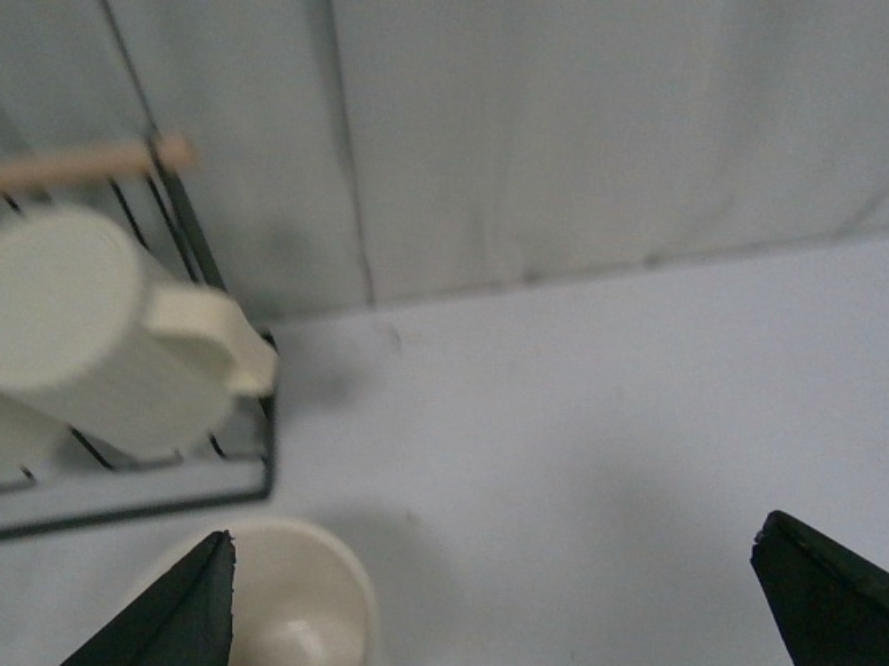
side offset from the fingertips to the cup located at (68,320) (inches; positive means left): 5.1
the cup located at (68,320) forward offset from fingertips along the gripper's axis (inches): 5.0
